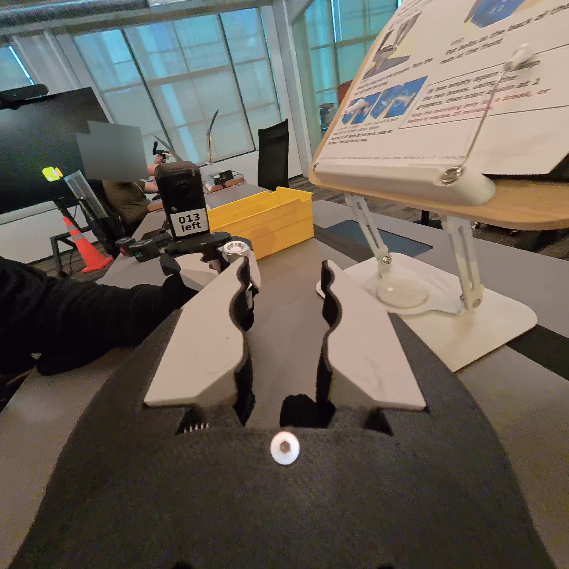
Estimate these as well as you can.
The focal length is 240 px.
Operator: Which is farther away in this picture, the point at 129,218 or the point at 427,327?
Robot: the point at 129,218
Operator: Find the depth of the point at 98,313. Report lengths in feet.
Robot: 1.2ft
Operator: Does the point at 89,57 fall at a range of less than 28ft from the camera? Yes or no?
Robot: yes
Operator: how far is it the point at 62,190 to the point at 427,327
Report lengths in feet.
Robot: 13.8ft
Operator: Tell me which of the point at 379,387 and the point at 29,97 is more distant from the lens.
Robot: the point at 29,97
